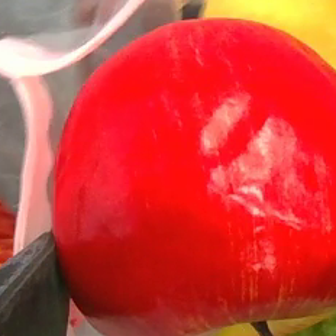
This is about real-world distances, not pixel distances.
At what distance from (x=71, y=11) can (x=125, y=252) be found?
1.325 ft

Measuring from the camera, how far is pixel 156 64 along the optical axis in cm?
12.2

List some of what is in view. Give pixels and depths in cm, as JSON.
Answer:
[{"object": "red apple", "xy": [223, 180], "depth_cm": 11.2}]

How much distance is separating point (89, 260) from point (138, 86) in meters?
0.035

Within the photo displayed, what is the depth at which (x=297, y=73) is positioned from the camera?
121 millimetres

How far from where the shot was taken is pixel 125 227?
11.7 centimetres

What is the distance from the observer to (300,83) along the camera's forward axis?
0.120 meters

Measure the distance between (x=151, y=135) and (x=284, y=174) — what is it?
25 millimetres

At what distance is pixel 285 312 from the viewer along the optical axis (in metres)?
0.120

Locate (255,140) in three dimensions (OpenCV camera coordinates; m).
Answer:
(0.016, -0.005, 0.113)

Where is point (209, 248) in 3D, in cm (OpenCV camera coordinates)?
(0.8, 1.4, 11.2)

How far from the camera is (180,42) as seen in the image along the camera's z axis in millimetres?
124

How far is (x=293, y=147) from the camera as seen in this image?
0.114 m

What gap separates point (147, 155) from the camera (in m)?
0.115
